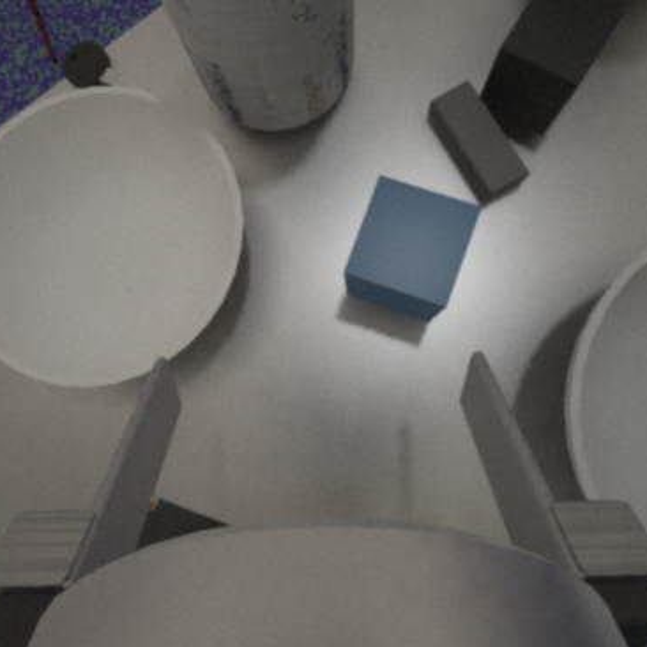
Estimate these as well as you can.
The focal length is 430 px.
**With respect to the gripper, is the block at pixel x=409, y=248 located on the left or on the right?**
Right

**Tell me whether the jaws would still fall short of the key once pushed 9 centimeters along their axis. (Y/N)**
Y

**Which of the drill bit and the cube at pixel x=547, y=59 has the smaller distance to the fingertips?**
The cube

